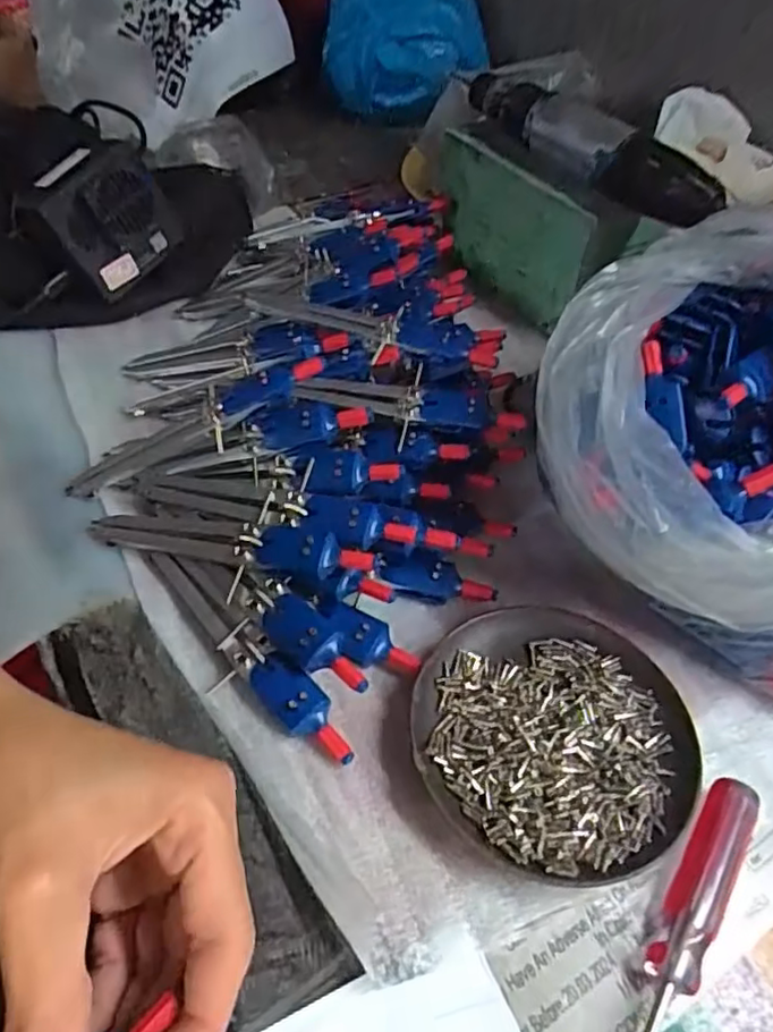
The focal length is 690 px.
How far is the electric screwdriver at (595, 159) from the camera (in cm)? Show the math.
Edges: (468, 81), (707, 218)
Real size across the view ≈ 17.9 cm
Size in pixels = √((707 - 468)² + (218 - 81)²) = 275 px
Depth = focal length · real size / size in pixels = 690 · 17.9 / 275 = 44.9 cm
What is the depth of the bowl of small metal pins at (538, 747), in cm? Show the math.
Edges: (411, 747), (700, 747)
Real size across the view ≈ 12.4 cm
Size in pixels = 700 - 411 = 289 px
Depth = focal length · real size / size in pixels = 690 · 12.4 / 289 = 29.6 cm
